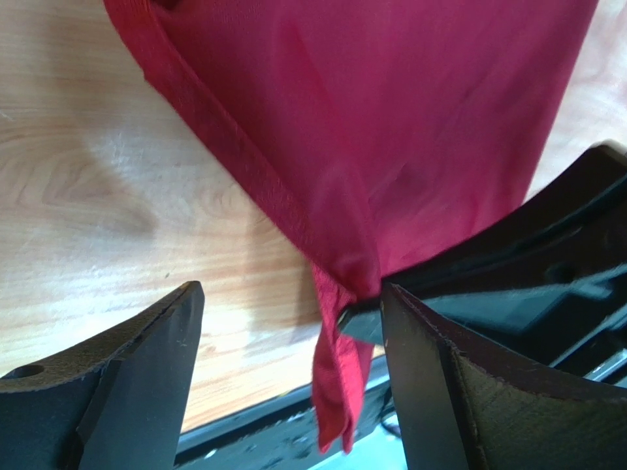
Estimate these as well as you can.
Which object has the greater depth, the surface at 389,362 or the surface at 153,442? Reply in plain English. The surface at 389,362 sits farther back.
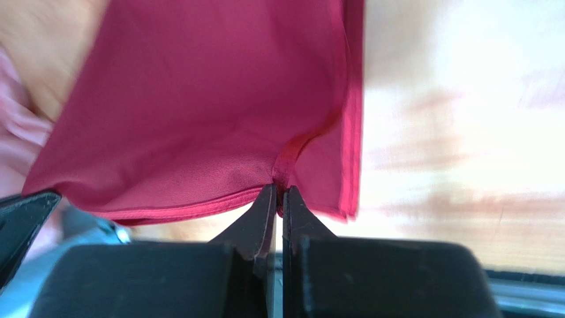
Which object has the greater depth, the surface at 260,168 or the surface at 36,141? Reply in plain English. The surface at 36,141 sits farther back.
